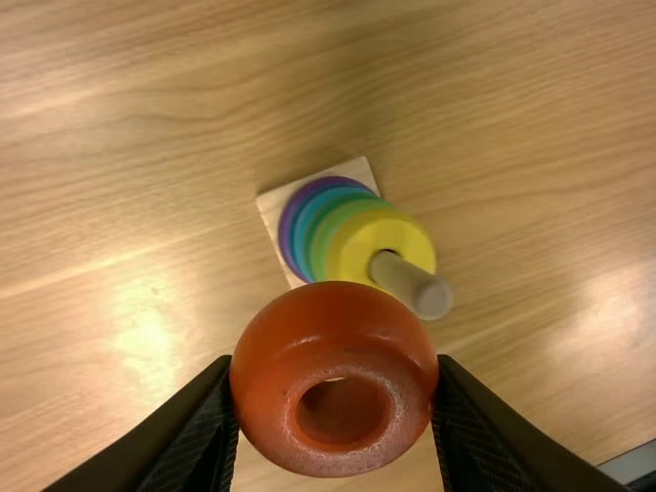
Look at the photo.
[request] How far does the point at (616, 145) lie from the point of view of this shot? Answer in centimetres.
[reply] about 35.0 cm
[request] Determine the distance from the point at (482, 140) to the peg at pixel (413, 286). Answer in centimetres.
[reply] about 23.6 cm
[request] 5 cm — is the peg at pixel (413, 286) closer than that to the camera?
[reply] no
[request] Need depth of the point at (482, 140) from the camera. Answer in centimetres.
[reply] about 32.2 cm
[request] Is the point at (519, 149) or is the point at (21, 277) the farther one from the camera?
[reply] the point at (519, 149)
